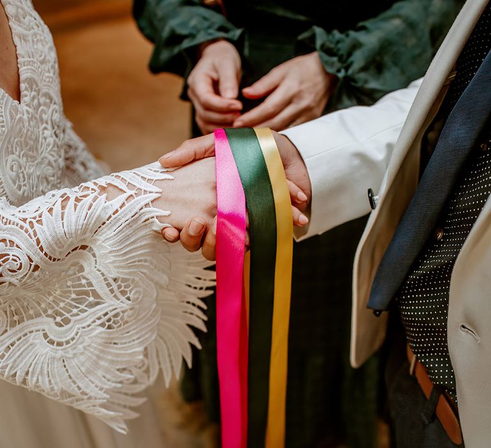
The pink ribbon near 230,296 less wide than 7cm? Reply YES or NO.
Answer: YES
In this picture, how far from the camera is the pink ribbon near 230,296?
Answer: Looks like 86.4cm.
